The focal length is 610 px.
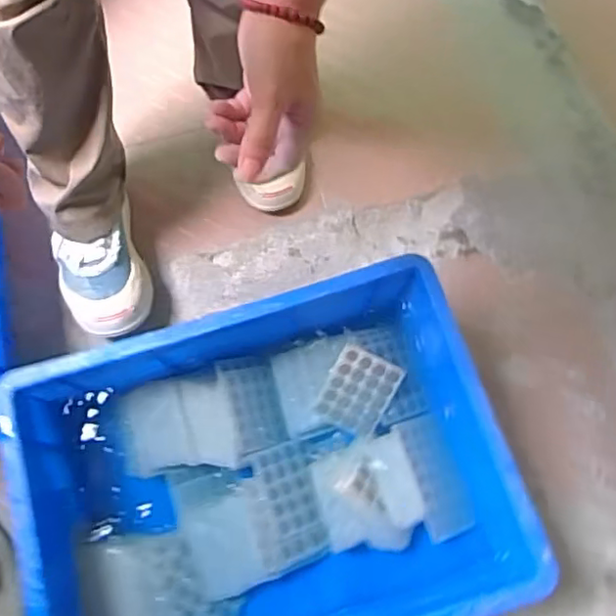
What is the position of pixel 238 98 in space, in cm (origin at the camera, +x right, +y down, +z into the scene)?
(-5.4, -16.1, 45.2)

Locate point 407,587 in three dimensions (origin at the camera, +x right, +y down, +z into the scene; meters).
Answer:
(0.107, 0.300, 0.694)

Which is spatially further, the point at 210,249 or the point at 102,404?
the point at 210,249

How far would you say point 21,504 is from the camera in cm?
58.4

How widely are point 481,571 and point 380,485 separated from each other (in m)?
0.134

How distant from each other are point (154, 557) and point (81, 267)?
0.341 m

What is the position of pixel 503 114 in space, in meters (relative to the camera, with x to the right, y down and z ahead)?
(0.305, -0.302, 0.937)

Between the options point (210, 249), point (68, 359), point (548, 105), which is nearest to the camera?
point (68, 359)

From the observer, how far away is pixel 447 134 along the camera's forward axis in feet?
3.045

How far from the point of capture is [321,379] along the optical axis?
744 millimetres

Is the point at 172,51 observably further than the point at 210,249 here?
Yes

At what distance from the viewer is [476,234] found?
876mm

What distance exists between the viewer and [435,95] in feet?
3.103

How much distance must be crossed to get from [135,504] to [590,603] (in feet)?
1.812

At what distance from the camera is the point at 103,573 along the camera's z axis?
66.6 centimetres

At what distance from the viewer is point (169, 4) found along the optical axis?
1018 millimetres

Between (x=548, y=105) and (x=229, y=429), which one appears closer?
(x=229, y=429)

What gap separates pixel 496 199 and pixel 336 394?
38.7 centimetres

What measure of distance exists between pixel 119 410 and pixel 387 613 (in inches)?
14.32

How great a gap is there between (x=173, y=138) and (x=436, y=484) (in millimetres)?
596

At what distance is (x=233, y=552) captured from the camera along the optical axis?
2.268 feet

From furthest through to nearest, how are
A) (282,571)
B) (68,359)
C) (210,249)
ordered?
1. (210,249)
2. (282,571)
3. (68,359)

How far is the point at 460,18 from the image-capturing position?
99.5 cm
